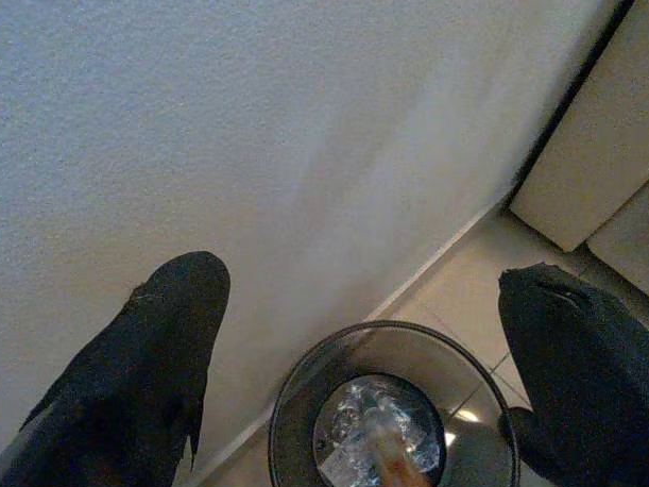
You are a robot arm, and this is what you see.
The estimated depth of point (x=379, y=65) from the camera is 27.0 cm.
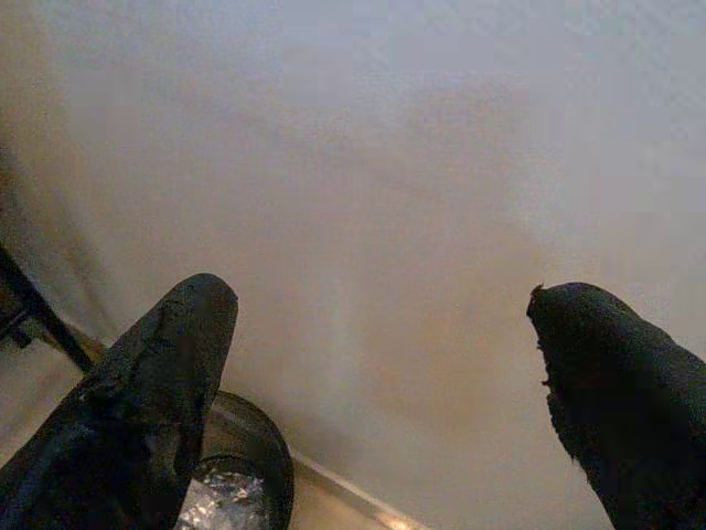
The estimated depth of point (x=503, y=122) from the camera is 19.1 cm.
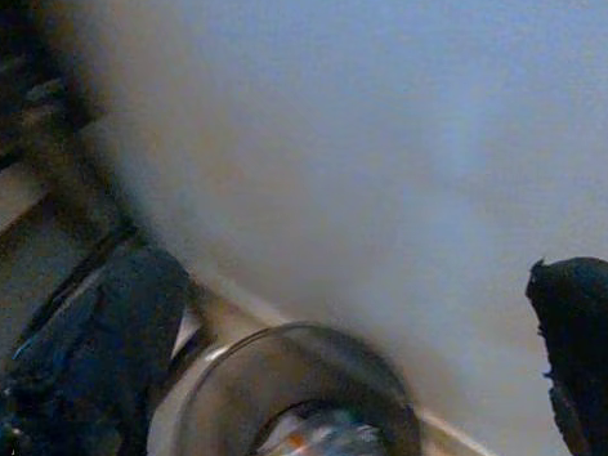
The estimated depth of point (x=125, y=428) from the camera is 7.2 cm.
